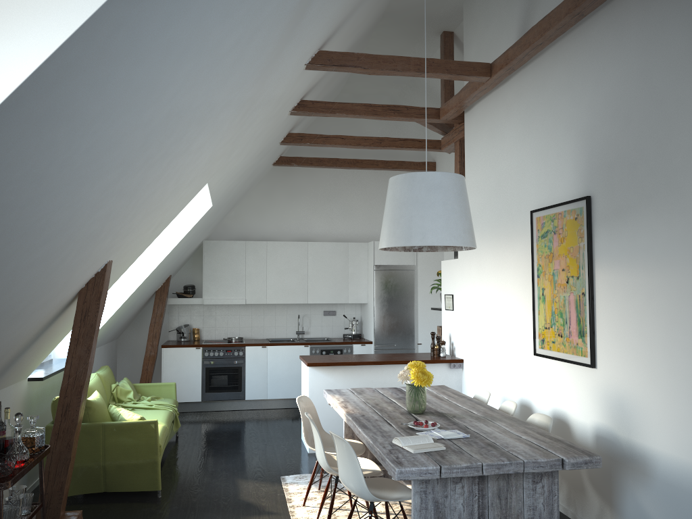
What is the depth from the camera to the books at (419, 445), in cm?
336.9
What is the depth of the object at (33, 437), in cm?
352.2
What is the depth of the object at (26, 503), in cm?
339.2
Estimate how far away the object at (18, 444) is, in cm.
323.4
